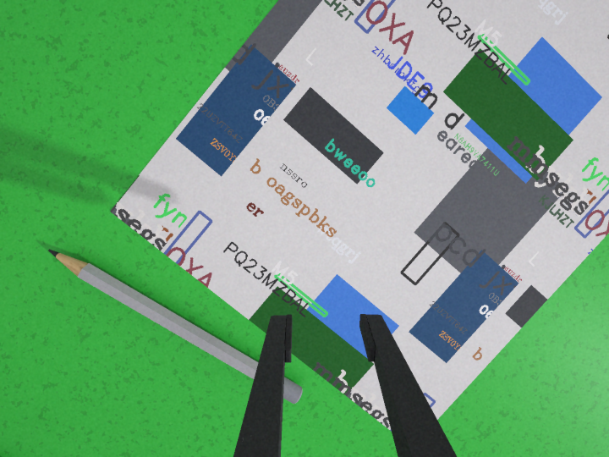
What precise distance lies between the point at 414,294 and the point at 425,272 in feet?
0.043

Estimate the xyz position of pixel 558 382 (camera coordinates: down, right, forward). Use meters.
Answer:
(0.088, 0.145, 0.200)

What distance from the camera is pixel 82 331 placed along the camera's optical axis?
0.184 metres

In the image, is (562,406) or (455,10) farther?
(562,406)

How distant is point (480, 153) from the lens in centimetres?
18.2

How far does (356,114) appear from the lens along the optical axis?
6.98 inches

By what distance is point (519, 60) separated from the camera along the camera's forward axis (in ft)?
0.583

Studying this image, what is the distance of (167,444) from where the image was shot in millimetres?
194

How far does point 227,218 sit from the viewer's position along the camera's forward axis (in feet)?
0.592

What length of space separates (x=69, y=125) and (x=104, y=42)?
4.3 centimetres

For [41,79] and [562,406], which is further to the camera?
[562,406]

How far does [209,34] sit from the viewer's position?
0.170m

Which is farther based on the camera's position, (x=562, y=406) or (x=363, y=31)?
(x=562, y=406)

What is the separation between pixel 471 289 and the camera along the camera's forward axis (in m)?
0.191

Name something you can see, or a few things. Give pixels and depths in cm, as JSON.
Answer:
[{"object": "pencil", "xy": [170, 321], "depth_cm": 17.7}]

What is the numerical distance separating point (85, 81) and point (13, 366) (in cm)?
15.2

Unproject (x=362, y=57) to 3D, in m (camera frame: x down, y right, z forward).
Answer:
(-0.085, 0.029, 0.174)

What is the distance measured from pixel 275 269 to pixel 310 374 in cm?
6.2
